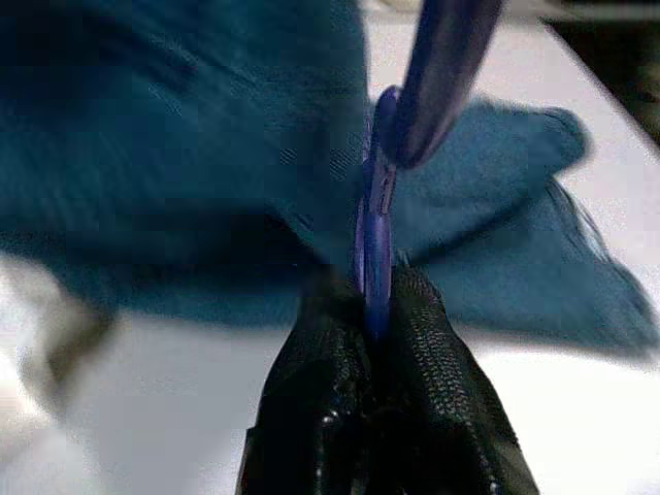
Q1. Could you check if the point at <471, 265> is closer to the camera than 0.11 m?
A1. nope

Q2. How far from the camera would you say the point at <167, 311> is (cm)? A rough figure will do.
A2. roughly 20 cm

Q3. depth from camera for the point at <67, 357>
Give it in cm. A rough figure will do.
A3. roughly 18 cm

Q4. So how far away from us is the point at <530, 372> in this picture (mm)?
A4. roughly 192 mm

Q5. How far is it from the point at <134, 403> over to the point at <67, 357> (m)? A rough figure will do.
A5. roughly 0.04 m

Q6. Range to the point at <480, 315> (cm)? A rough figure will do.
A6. roughly 22 cm

